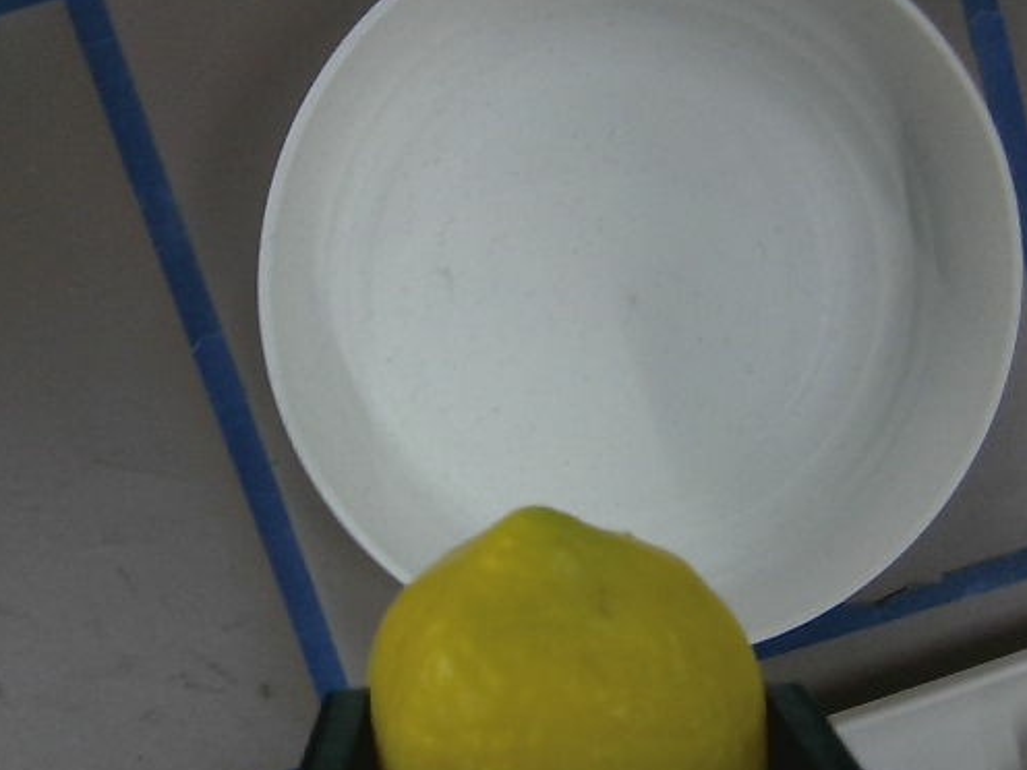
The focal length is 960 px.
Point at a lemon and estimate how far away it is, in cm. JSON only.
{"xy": [572, 727], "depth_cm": 12.7}
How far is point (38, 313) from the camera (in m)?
0.266
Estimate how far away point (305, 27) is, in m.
0.258
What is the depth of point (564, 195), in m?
0.266
